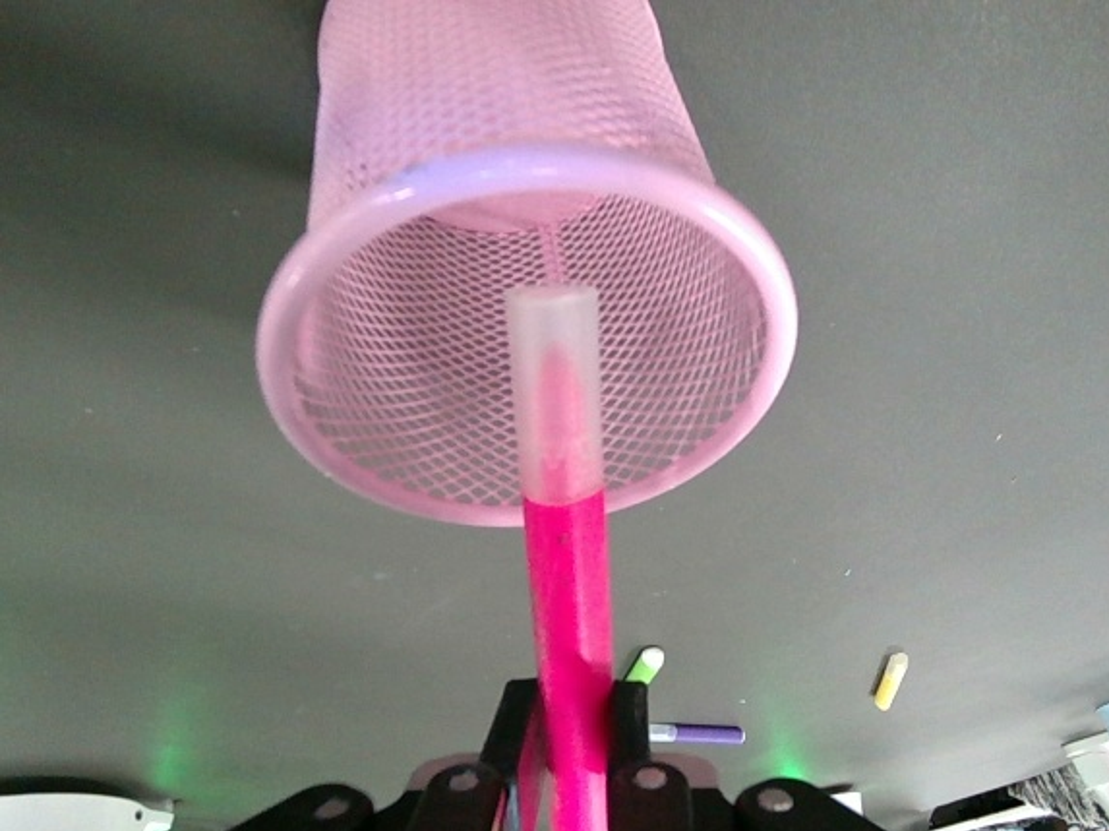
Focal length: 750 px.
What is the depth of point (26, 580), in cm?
30.7
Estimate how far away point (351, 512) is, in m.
0.31
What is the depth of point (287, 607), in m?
0.36
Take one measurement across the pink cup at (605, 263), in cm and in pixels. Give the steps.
True size ≈ 7.3 cm
Endpoints: (281, 263), (786, 263)
Apparent size = 786 - 281 = 505 px
